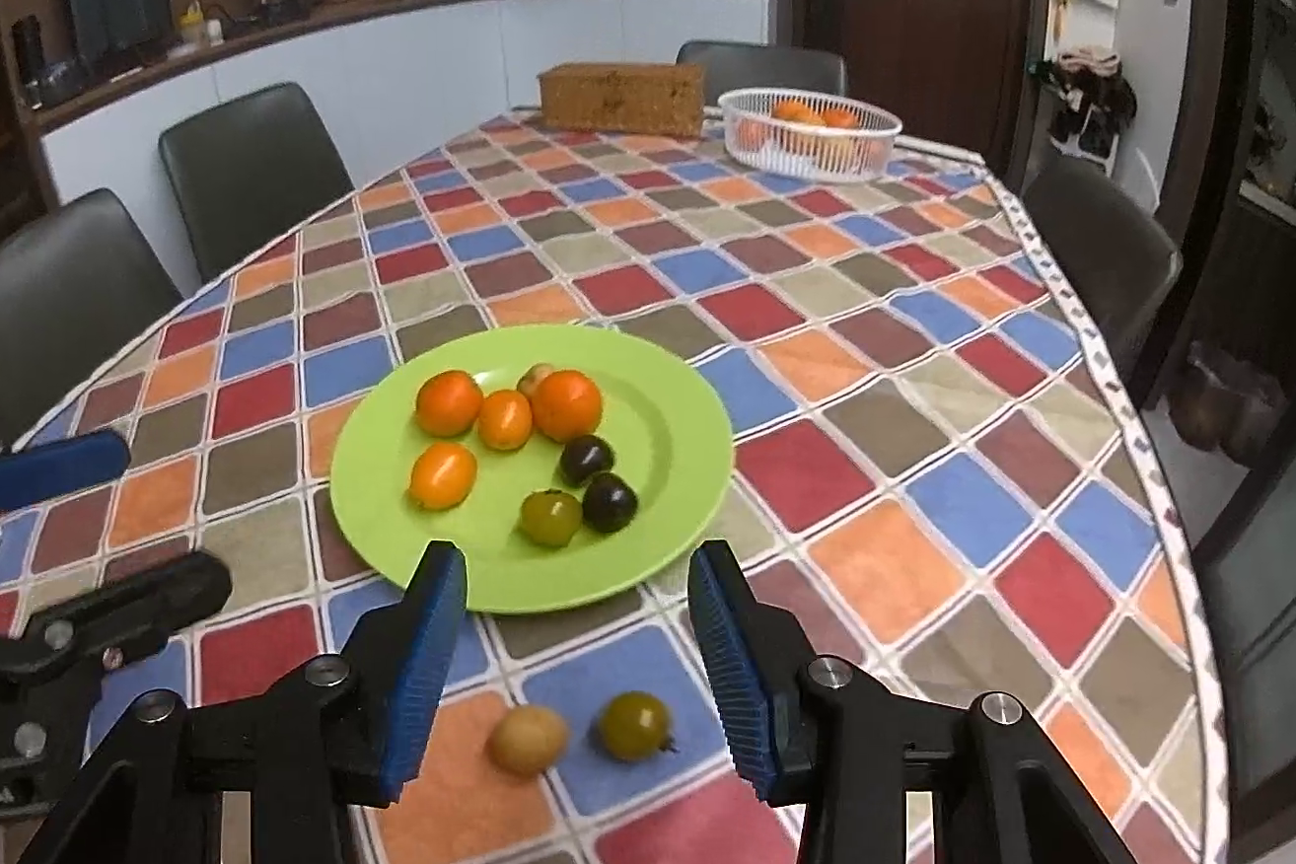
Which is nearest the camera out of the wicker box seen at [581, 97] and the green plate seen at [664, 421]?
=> The green plate
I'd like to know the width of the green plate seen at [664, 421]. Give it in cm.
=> 21.4 centimeters
